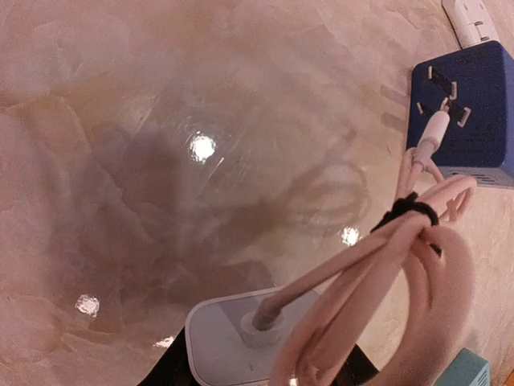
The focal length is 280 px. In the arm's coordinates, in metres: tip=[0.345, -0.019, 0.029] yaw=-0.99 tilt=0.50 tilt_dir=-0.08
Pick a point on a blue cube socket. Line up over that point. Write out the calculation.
Blue cube socket: pixel (470, 80)
Where the gripper would land: (244, 309)
Error right in the picture ≈ 0.097 m
Error up in the picture ≈ 0.099 m
Picture right, in the arm's axes = (cos(yaw), sin(yaw)) = (cos(-0.99), sin(-0.99)) = (0.549, -0.836)
Picture up, in the arm's axes = (-sin(yaw), cos(yaw)) = (0.836, 0.549)
Move = error right × picture right + error up × picture up = 0.097 × (0.549, -0.836) + 0.099 × (0.836, 0.549) = (0.136, -0.027) m
Goal = tip + move = (0.345, -0.019) + (0.136, -0.027) = (0.481, -0.046) m
Length of the move = √(0.136² + (-0.027)²) = 0.139 m
Lined up before moving (within 0.02 m)? 0.139 ≥ 0.02, so no
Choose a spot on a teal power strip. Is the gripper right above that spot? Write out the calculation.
Teal power strip: pixel (468, 370)
Where the gripper would land: (244, 309)
Error right in the picture ≈ 0.185 m
Error up in the picture ≈ -0.108 m
Picture right, in the arm's axes = (cos(yaw), sin(yaw)) = (cos(-0.99), sin(-0.99)) = (0.549, -0.836)
Picture up, in the arm's axes = (-sin(yaw), cos(yaw)) = (0.836, 0.549)
Move = error right × picture right + error up × picture up = 0.185 × (0.549, -0.836) + (-0.108) × (0.836, 0.549) = (0.011, -0.214) m
Goal = tip + move = (0.345, -0.019) + (0.011, -0.214) = (0.356, -0.233) m
Length of the move = √(0.011² + (-0.214)²) = 0.214 m
Lined up (within 0.02 m)? 0.214 ≥ 0.02, so no
